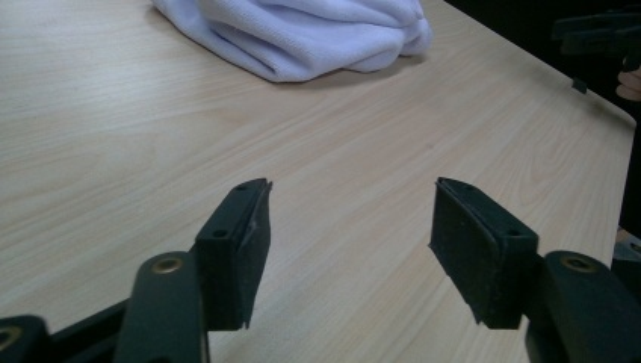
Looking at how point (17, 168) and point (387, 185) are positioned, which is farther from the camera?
point (387, 185)

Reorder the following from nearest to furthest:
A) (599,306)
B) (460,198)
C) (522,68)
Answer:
1. (599,306)
2. (460,198)
3. (522,68)

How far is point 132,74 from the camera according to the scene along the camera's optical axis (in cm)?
21.6

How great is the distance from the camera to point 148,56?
233 millimetres

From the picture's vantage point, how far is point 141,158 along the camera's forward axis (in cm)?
17.6

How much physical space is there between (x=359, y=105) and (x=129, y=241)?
0.652 feet

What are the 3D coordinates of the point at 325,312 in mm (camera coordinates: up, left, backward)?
(-62, -3, -154)

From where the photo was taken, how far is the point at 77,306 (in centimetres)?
12.5

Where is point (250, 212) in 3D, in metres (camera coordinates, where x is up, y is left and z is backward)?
(-0.008, 0.017, -0.082)

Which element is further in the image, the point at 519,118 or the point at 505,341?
the point at 519,118

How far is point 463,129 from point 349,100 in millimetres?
114

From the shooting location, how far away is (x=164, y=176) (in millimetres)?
174

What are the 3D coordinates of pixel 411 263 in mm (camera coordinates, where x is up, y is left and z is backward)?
(-48, -53, -188)

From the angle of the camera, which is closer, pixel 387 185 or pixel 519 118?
pixel 387 185

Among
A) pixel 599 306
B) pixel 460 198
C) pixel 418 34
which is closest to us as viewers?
pixel 599 306

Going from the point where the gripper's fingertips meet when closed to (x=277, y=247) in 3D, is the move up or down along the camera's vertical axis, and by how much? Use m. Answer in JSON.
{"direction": "down", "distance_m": 0.027}

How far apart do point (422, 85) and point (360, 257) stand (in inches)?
8.94

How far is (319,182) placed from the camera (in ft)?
0.675

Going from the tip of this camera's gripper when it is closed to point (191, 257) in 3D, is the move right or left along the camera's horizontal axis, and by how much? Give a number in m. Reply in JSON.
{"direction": "left", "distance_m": 0.037}

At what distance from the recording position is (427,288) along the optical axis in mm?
180

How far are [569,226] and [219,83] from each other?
29.1 cm

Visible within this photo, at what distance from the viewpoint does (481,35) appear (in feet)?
1.663

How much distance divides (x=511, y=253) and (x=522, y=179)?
0.253 meters

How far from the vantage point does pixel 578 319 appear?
52 millimetres

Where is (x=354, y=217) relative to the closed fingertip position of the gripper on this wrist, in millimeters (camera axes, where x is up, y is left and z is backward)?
(-15, -11, -84)

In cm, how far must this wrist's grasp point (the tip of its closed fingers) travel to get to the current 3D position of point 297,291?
6.7

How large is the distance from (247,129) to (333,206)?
0.077m
